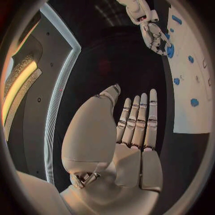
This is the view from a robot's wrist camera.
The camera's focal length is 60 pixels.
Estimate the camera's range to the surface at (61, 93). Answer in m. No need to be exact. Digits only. 0.78
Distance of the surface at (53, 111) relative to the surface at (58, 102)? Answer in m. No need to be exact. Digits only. 0.14
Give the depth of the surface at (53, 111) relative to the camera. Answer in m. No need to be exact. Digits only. 0.66
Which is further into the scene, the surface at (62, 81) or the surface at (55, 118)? surface at (62, 81)
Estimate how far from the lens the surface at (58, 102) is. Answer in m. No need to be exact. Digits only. 0.73
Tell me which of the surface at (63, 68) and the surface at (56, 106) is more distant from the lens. surface at (63, 68)
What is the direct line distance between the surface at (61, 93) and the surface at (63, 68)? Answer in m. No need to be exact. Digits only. 0.38
